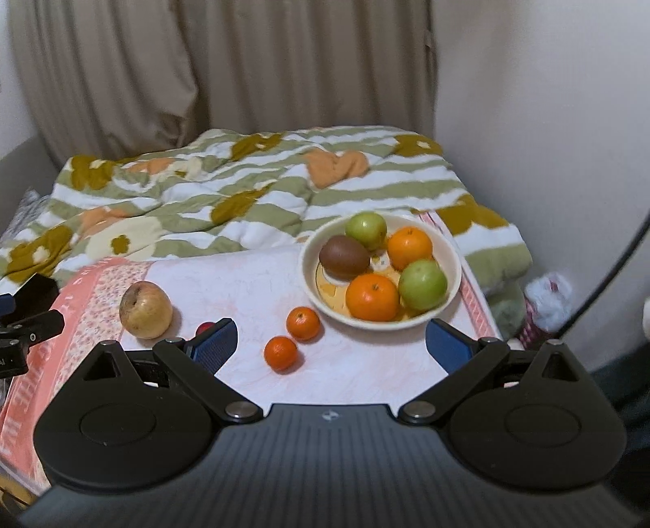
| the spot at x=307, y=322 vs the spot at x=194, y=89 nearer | spot at x=307, y=322 |
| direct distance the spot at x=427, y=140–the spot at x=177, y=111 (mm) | 1093 |
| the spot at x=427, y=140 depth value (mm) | 1138 |
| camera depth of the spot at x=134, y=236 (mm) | 763 |
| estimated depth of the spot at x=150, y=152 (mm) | 1249 |
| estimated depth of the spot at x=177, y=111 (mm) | 1127 |
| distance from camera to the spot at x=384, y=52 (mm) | 1181 |
